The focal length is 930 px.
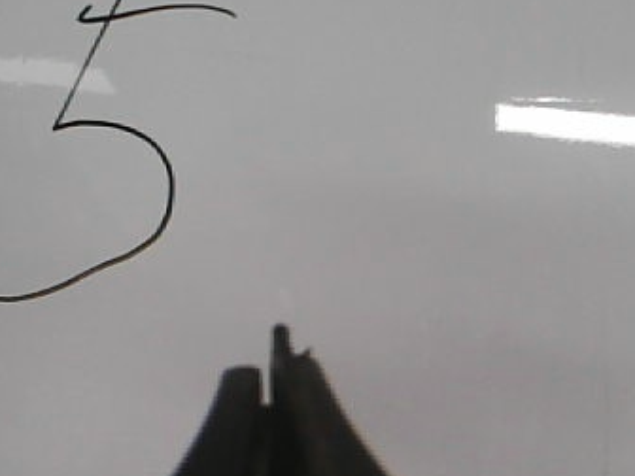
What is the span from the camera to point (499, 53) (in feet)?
1.221

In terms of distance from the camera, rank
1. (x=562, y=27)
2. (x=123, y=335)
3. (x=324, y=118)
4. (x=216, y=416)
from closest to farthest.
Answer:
(x=216, y=416)
(x=562, y=27)
(x=324, y=118)
(x=123, y=335)

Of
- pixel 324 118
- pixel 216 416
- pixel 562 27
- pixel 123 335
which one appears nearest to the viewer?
pixel 216 416

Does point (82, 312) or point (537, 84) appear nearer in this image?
point (537, 84)

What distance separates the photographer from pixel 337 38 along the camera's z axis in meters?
0.389

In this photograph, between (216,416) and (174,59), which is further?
(174,59)

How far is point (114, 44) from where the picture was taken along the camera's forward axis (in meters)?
0.417

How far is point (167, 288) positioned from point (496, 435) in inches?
5.95

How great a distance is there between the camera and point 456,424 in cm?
37.8

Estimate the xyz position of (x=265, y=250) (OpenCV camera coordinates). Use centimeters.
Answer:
(-2.2, 0.5, 40.0)

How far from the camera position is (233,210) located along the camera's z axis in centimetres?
40.4

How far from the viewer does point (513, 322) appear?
1.223ft

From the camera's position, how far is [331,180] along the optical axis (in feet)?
1.286

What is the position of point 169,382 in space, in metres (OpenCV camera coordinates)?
(-0.066, 0.064, 0.413)

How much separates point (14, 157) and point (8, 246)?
0.138ft

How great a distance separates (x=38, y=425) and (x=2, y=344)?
42 mm

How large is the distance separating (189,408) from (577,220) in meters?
0.181

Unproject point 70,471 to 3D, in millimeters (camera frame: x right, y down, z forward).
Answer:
(-113, 106, 428)

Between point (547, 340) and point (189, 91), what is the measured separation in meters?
0.182

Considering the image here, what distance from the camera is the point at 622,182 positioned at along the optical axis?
0.362 meters

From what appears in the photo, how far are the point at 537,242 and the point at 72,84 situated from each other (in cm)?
21.9

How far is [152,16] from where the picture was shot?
16.20 inches

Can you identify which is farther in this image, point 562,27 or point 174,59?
point 174,59
